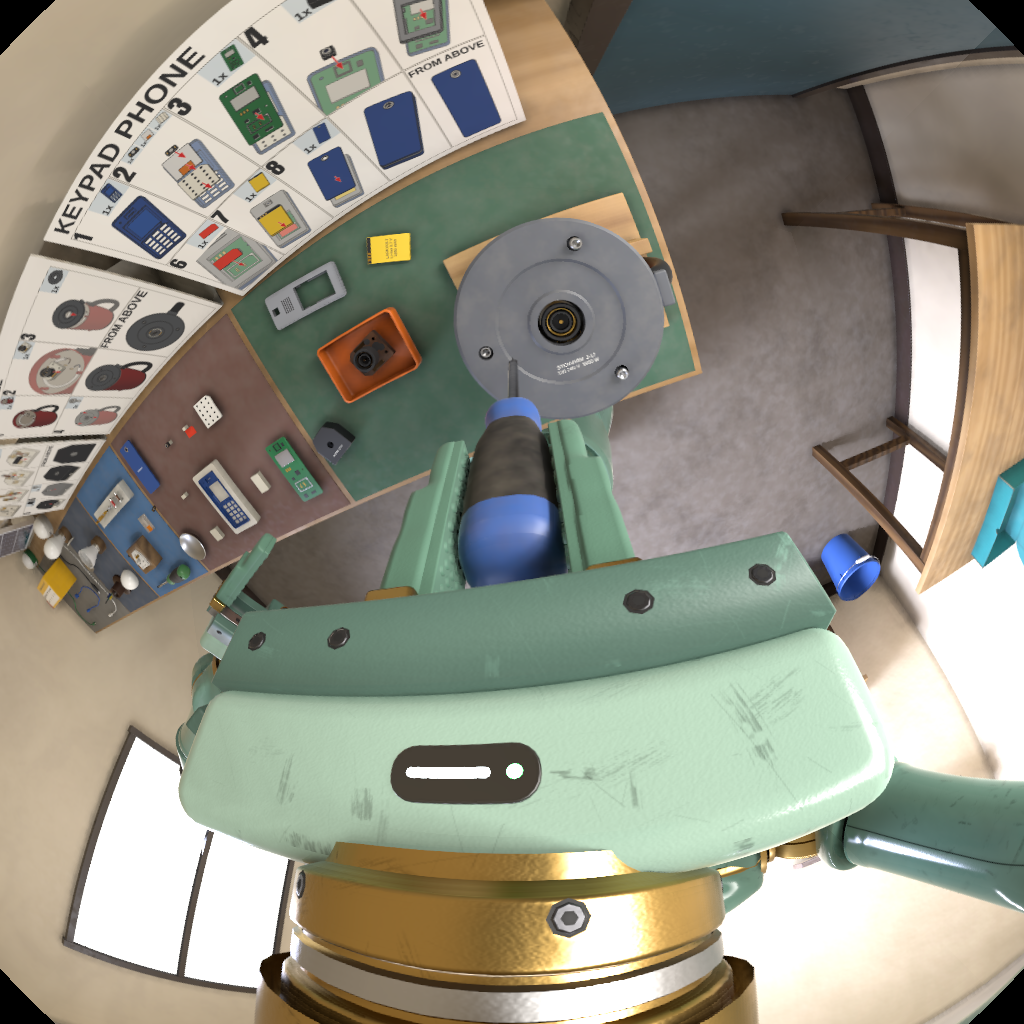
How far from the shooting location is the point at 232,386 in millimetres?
501

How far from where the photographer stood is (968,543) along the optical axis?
0.70m

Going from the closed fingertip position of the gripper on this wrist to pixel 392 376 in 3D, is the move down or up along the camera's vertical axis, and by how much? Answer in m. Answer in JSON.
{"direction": "up", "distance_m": 0.153}

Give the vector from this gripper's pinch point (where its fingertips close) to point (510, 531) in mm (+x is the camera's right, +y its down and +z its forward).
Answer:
(0, 26, -49)

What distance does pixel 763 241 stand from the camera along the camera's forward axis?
976 millimetres

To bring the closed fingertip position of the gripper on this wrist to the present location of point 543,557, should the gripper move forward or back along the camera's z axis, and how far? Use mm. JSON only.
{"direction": "back", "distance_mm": 48}

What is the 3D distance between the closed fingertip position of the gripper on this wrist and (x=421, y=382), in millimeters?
408

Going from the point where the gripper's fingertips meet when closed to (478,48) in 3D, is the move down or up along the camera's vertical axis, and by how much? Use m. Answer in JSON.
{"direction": "up", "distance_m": 0.391}

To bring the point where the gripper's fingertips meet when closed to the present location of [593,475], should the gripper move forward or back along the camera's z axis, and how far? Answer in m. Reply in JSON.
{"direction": "back", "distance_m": 0.042}

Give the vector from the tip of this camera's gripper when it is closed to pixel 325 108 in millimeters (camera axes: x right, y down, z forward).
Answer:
(-166, -338, 63)

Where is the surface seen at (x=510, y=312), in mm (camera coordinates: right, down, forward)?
(-1, -143, 273)

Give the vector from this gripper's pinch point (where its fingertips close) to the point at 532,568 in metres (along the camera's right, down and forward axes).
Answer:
(0.006, 0.036, -0.047)

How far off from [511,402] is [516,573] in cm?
9.2

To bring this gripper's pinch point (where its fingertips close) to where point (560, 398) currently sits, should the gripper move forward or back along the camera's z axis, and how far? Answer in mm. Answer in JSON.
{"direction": "forward", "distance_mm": 160}

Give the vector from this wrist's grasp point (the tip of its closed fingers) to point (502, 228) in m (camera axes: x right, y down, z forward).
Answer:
(-0.011, -0.305, 0.247)

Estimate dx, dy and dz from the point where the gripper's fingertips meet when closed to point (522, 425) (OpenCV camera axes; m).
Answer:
(0.004, -0.010, -0.004)

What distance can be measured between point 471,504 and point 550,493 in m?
0.02

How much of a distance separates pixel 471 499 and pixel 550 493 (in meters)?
0.02

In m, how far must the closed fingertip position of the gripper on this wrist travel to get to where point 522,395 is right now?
0.17

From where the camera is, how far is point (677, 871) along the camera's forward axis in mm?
31
